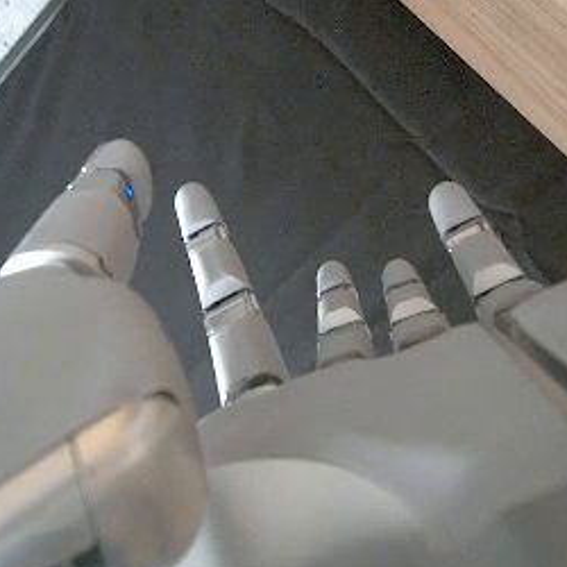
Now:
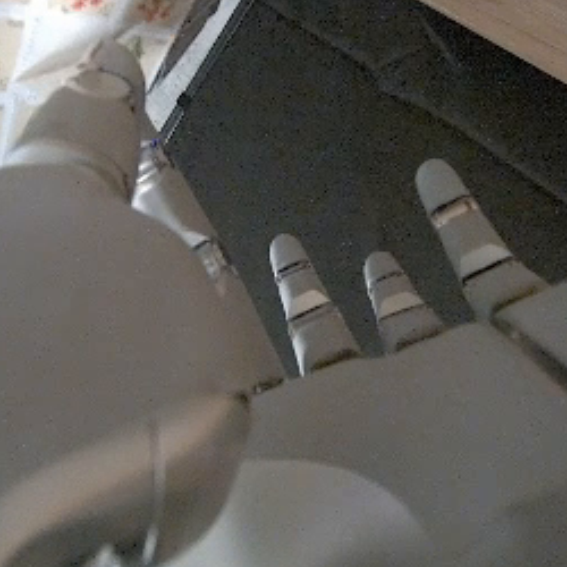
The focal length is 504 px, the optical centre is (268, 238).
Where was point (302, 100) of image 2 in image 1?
[191, 2]
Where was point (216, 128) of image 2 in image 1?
[100, 18]
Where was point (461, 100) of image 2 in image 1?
[337, 26]
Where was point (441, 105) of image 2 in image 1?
[319, 27]
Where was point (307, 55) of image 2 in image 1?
out of view
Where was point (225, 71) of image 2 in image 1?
out of view
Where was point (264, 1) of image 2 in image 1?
out of view
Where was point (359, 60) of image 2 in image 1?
out of view
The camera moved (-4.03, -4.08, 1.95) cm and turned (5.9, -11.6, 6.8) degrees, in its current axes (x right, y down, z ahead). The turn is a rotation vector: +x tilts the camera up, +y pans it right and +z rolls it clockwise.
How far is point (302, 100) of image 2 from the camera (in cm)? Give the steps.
In image 1: (191, 2)
Lens distortion: small, but non-square pixels can throw off triangulation
Estimated depth ≈ 71.3 cm
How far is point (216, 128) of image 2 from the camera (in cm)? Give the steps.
In image 1: (100, 18)
Lens distortion: small, but non-square pixels can throw off triangulation
Estimated depth ≈ 82.9 cm
